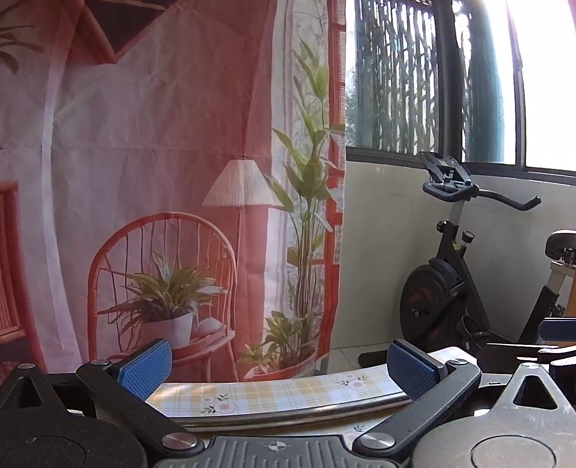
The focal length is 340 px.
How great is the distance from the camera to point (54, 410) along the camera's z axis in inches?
2.22

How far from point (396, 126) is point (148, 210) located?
1502mm

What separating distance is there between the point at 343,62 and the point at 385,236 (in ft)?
2.921

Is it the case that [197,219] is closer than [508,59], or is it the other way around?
[197,219]

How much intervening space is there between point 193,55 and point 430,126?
5.013 feet

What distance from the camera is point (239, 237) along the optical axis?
34.79 inches

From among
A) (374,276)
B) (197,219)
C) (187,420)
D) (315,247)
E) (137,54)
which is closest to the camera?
(187,420)

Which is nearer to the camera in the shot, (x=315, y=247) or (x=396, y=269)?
(x=315, y=247)

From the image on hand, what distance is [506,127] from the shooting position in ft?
4.665

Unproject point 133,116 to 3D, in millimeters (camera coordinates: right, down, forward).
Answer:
(-320, -252, 621)

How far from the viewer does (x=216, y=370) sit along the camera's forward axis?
0.868 metres

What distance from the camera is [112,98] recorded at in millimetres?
579

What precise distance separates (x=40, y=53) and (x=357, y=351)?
1771 mm

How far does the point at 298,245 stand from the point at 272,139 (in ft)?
1.136

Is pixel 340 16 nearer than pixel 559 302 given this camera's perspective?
No

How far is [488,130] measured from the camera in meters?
1.555

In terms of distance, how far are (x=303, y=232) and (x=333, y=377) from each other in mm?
528

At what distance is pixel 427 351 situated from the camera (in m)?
1.372

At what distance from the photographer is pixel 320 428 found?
47.9 cm

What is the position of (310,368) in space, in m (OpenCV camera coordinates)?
(0.088, 0.499, 1.182)

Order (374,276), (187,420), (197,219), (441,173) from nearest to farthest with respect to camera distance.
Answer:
(187,420) < (197,219) < (441,173) < (374,276)

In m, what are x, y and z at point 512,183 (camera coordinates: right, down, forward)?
(0.993, -0.245, 1.243)

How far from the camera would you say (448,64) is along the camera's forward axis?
66.72 inches
